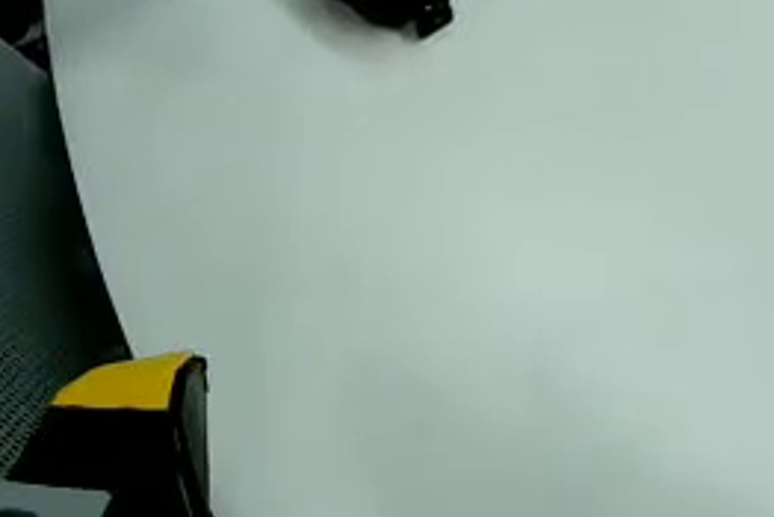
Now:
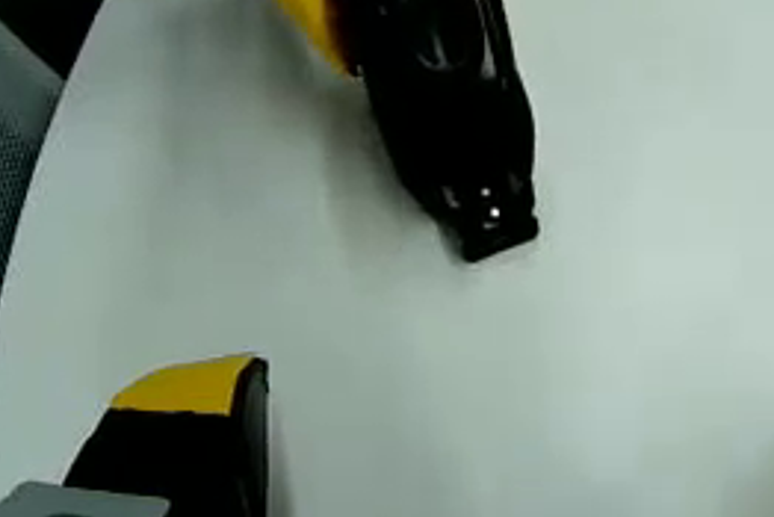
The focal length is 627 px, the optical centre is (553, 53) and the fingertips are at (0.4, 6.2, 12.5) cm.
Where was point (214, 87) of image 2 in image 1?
[178, 60]
